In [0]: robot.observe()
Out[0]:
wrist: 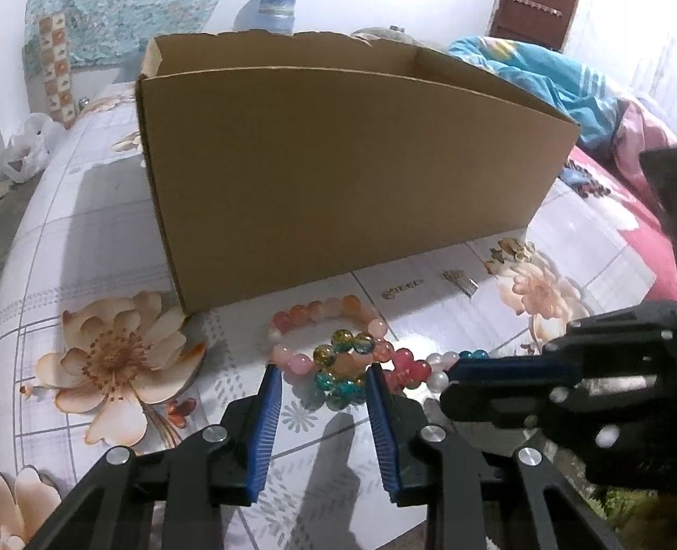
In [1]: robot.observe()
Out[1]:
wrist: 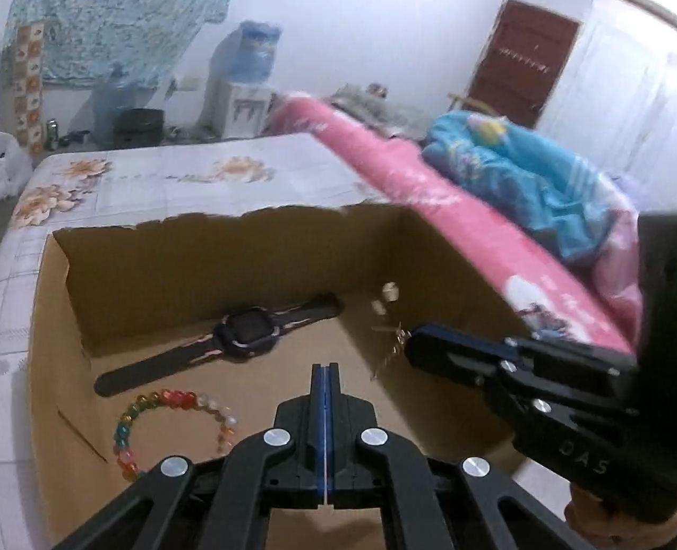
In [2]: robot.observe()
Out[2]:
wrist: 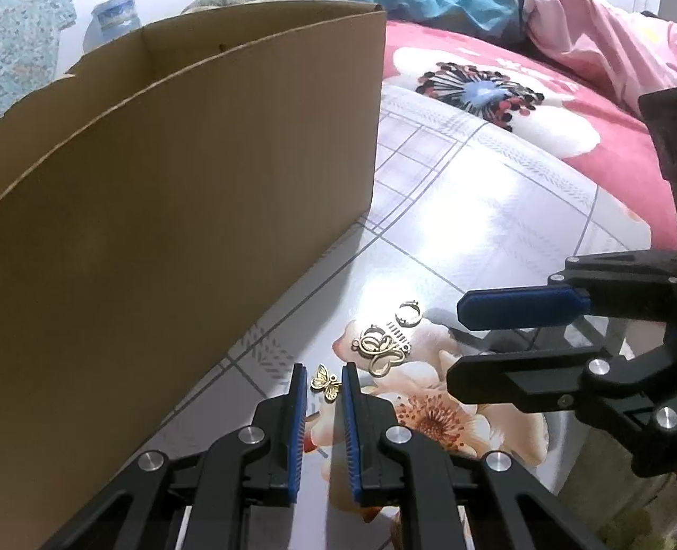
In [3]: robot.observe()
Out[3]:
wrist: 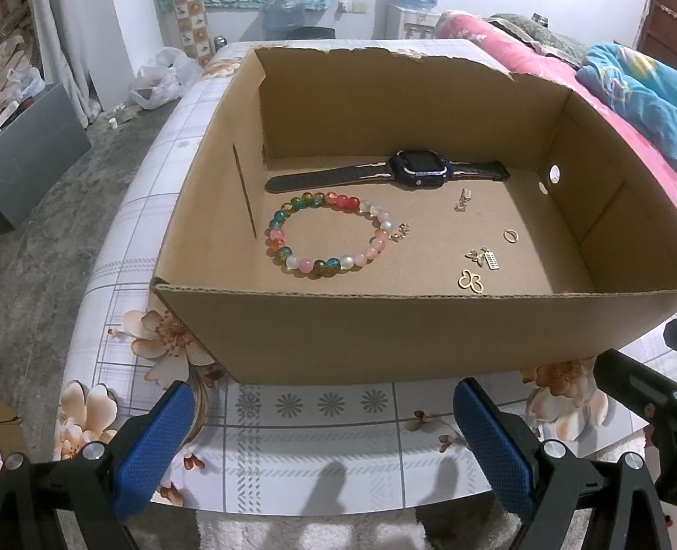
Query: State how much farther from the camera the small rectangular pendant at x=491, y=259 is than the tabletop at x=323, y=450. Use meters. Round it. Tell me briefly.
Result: Just about 0.07 m.
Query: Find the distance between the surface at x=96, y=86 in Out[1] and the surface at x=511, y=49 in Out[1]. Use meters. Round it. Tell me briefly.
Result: About 3.20 m.
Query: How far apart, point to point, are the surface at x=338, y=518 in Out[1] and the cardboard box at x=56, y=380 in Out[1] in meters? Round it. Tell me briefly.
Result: approx 0.19 m
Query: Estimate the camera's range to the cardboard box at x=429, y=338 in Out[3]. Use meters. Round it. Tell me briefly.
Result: Around 0.12 m.
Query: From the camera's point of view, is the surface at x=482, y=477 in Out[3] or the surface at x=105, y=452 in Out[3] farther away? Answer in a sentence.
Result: The surface at x=482, y=477 in Out[3] sits farther back.
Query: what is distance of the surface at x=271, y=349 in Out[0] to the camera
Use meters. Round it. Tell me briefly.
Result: 0.14 m from the camera.
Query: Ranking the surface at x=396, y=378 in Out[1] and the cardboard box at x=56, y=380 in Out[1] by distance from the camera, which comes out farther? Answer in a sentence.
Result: The more distant is the surface at x=396, y=378 in Out[1].
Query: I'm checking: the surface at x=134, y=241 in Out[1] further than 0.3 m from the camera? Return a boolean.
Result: False
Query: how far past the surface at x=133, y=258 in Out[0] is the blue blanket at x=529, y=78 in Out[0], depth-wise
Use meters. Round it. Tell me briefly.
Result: 0.42 m behind.
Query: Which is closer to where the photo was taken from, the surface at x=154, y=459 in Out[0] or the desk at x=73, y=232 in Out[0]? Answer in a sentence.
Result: The surface at x=154, y=459 in Out[0] is nearer the lens.
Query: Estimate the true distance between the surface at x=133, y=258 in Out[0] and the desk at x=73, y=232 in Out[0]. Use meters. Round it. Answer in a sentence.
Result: They're about 0.06 m apart.
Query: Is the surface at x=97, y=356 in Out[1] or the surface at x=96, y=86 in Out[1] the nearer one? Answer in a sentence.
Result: The surface at x=97, y=356 in Out[1] is closer to the camera.
